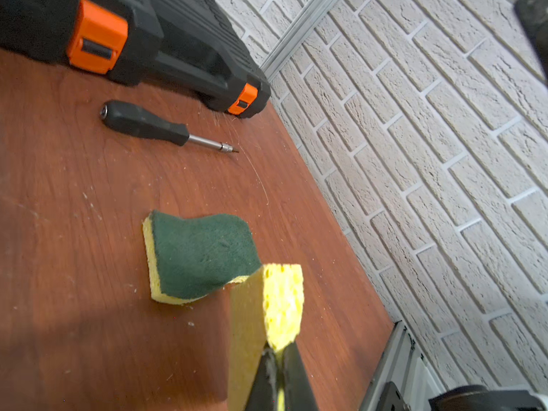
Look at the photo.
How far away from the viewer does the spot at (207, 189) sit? Around 29.3 cm.
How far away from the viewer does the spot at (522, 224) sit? Around 41.9 cm.
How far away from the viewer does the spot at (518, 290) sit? Around 42.0 cm.
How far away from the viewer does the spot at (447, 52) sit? Around 48.9 cm.
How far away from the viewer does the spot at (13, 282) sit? Around 13.6 cm.
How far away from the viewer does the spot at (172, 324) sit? Around 18.1 cm.
